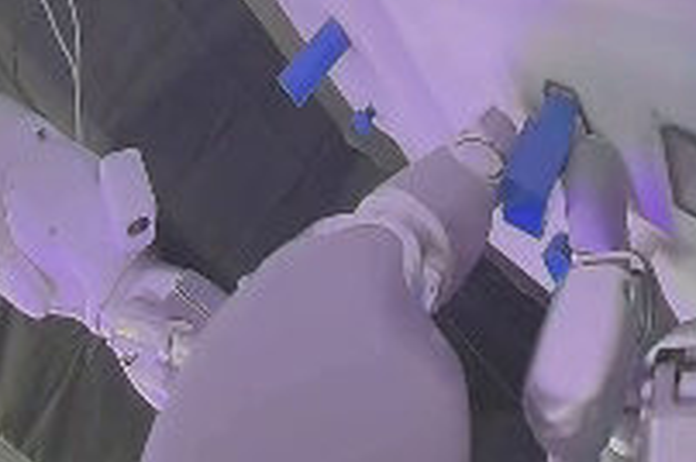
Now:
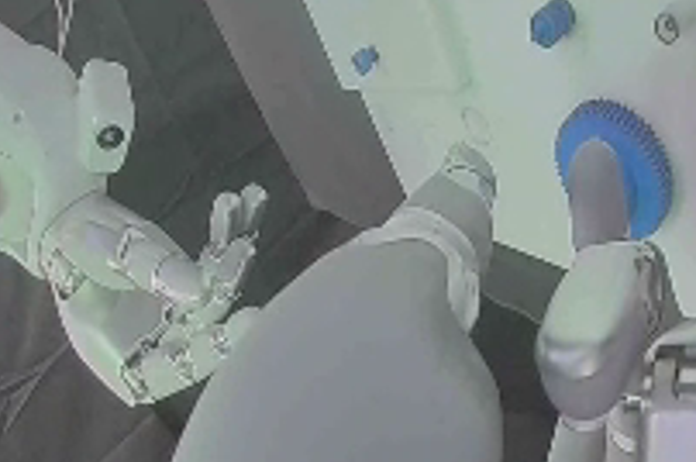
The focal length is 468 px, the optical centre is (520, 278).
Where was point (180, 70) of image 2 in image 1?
[212, 9]
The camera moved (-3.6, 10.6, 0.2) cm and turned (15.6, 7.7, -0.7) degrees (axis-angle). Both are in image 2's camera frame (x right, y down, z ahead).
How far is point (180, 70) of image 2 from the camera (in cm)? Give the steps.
In image 1: (212, 9)
Lens distortion: too large to triangulate
Estimated depth ≈ 78.4 cm
